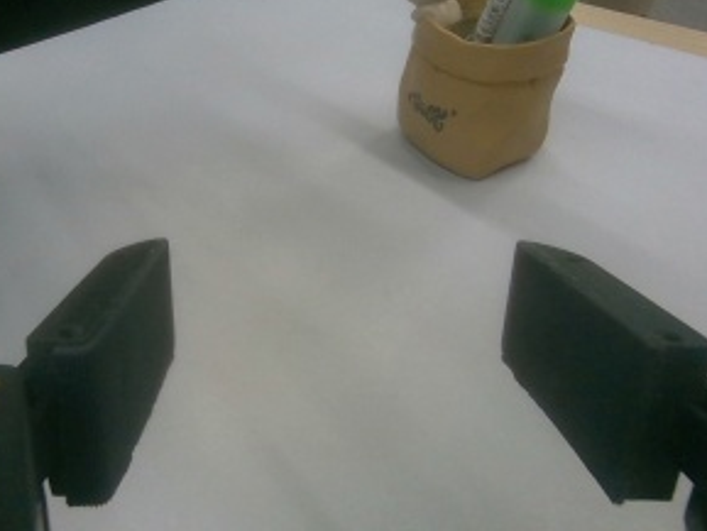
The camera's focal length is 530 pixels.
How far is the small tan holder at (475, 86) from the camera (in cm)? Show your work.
Actual size ≈ 7.8 cm
Edges: (399, 99), (551, 99)
Size in pixels = 551 − 399 = 152 px
Distance from the camera = focal length × actual size ÷ size in pixels = 530 × 7.8 ÷ 152 = 27.2 cm
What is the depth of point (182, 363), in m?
0.220
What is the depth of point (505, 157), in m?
0.281
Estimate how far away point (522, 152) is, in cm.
28.4
